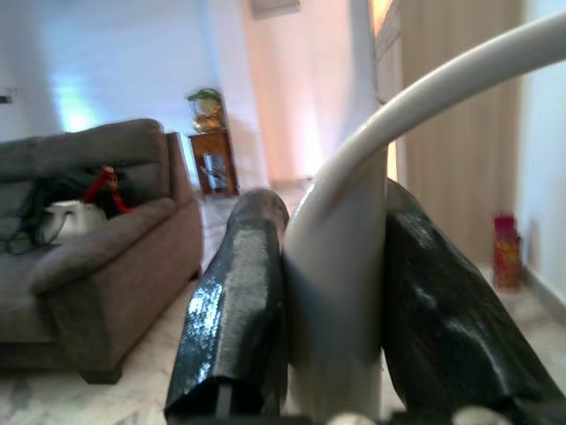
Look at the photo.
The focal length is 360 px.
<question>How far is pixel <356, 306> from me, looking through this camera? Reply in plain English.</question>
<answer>Around 6.9 cm.</answer>
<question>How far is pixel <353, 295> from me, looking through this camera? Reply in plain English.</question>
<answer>Around 6.8 cm.</answer>
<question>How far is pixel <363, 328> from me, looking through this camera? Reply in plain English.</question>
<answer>Around 7.1 cm.</answer>
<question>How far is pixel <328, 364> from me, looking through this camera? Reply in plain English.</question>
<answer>Around 7.4 cm.</answer>
